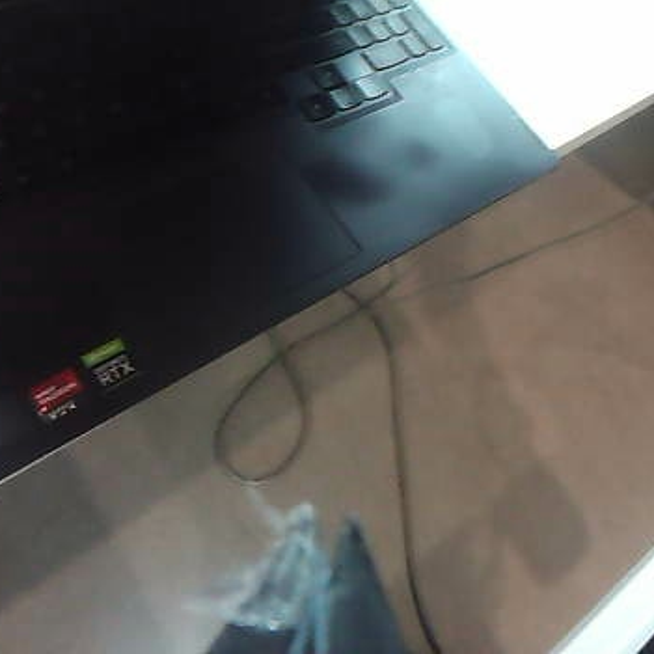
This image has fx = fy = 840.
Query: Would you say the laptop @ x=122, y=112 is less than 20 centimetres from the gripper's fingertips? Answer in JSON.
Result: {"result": false}
